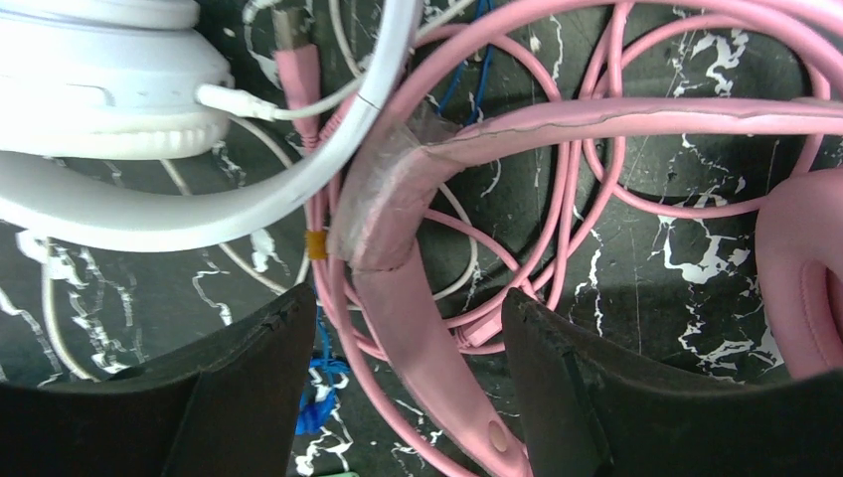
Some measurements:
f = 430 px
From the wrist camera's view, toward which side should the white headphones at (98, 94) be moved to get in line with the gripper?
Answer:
right
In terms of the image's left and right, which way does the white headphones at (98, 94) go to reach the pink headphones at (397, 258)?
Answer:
right
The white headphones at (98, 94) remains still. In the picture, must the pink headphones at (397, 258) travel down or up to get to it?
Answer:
up
